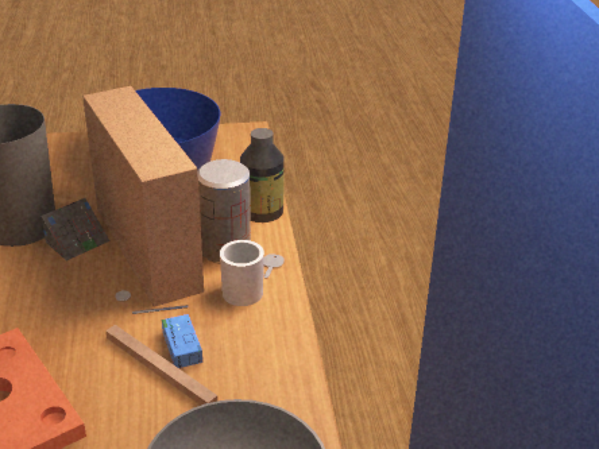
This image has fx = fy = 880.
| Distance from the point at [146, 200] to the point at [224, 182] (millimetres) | 124 |
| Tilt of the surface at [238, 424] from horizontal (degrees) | 52 |
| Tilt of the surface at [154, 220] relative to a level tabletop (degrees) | 90 |
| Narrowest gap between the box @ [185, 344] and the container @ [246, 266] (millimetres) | 62 |
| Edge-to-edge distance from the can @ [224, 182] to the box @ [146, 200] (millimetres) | 25 |
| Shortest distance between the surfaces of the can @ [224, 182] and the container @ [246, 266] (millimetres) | 32 |
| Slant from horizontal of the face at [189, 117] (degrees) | 76 |
